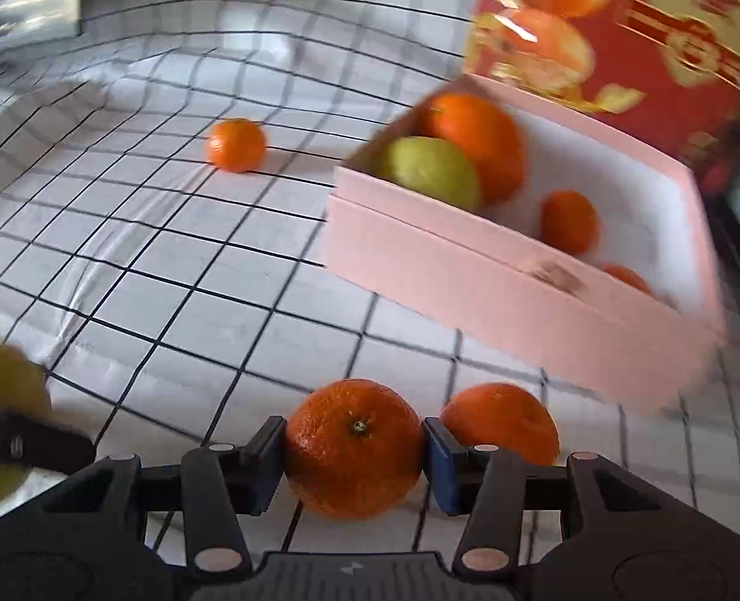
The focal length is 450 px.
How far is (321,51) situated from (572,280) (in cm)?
32.0

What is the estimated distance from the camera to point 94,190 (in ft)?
0.948

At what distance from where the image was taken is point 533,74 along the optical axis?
0.311 metres

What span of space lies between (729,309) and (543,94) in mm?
224

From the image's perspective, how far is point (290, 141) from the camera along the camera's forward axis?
349 mm

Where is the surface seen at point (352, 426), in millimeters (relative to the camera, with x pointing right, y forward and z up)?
(-4, 115, -33)

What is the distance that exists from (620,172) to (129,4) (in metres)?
0.521

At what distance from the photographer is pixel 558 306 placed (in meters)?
0.192

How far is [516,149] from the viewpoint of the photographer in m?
0.264

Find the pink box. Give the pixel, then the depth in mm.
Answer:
(499, 291), 204 mm

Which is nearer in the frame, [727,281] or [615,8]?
[615,8]

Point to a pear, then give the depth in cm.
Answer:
(432, 172), 21.4 cm

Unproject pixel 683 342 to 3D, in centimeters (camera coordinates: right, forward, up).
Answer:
(14.1, 16.8, -1.7)

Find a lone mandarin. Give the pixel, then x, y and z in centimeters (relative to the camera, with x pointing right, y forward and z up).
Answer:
(236, 145), at (-9.0, 29.1, 10.7)

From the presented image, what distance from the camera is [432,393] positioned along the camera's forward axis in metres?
0.204

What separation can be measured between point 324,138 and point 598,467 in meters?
0.331

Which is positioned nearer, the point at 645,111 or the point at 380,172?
the point at 380,172

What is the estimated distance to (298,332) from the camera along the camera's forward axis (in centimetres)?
22.0

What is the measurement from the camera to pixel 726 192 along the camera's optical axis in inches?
12.53

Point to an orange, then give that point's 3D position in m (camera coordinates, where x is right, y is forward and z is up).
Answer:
(355, 448), at (-0.004, 0.112, -0.038)

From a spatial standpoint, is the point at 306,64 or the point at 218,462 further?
the point at 306,64

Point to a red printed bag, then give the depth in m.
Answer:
[633, 20], 0.242 m
